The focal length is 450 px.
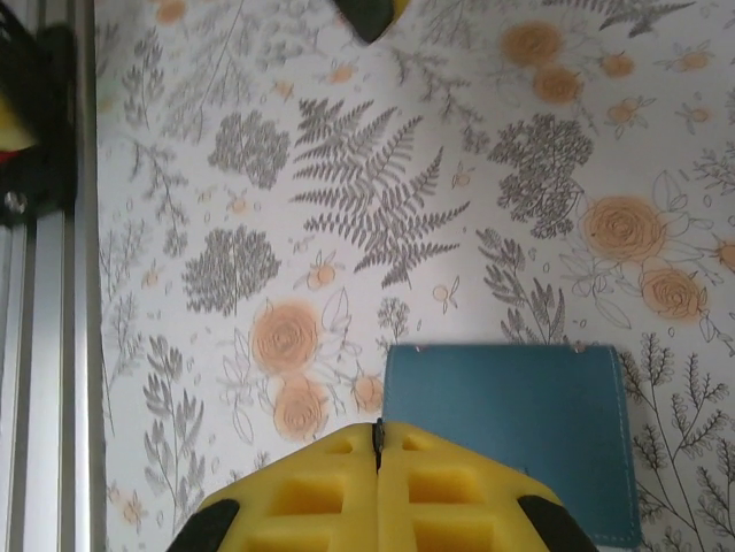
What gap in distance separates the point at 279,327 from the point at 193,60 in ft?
0.795

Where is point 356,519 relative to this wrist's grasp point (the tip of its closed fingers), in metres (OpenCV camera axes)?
(-0.003, -0.004, -0.035)

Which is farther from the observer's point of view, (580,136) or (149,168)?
(149,168)

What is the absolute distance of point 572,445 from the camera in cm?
19.2

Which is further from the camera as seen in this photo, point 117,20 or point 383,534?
point 117,20

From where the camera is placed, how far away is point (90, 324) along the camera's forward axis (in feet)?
0.907

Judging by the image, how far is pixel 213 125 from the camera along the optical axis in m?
0.325

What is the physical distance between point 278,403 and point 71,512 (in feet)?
0.403

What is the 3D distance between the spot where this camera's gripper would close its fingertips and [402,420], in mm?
122

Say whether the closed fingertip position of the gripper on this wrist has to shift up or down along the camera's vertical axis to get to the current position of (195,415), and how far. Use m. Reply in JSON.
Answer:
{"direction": "down", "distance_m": 0.041}

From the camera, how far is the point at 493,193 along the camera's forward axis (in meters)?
0.263

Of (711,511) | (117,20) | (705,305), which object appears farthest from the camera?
(117,20)

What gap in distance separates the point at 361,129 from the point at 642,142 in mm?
171

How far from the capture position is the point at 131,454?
0.795 feet

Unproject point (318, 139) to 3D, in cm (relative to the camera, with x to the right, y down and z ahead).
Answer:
(-3.5, -9.1, 30.2)

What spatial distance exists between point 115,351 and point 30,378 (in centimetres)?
5.4

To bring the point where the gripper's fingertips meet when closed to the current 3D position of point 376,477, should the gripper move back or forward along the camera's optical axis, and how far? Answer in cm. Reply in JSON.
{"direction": "back", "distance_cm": 2.5}

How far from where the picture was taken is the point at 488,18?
0.317 metres

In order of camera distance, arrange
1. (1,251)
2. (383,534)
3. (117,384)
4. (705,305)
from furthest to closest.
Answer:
(1,251)
(117,384)
(705,305)
(383,534)

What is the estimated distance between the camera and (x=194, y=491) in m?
0.229

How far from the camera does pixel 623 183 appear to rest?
251 millimetres

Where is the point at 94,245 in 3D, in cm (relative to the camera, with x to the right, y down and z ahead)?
(-18.8, -2.0, 30.2)

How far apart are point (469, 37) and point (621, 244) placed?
18.0 centimetres

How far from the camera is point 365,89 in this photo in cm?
31.2

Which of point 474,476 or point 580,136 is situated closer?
point 474,476

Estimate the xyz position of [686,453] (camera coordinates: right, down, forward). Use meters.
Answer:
(0.140, 0.079, 0.197)

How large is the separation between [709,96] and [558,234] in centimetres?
12.8
